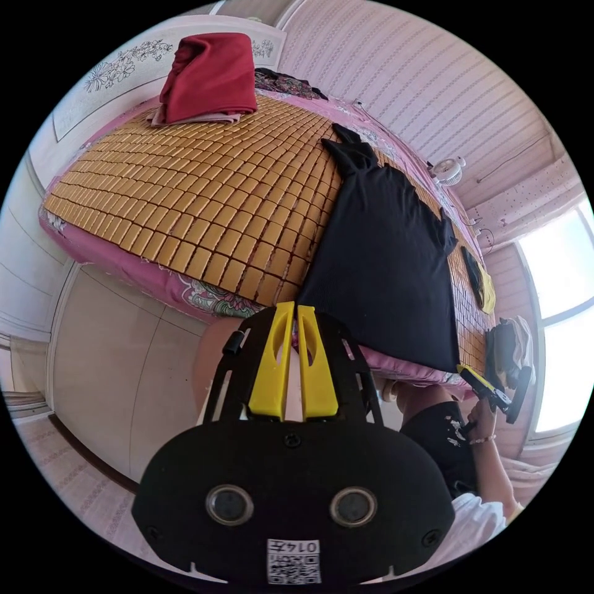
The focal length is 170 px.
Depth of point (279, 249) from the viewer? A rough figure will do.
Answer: 0.28 metres
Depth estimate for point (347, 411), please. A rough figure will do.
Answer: 0.06 metres
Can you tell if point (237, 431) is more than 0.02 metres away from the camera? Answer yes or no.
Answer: Yes
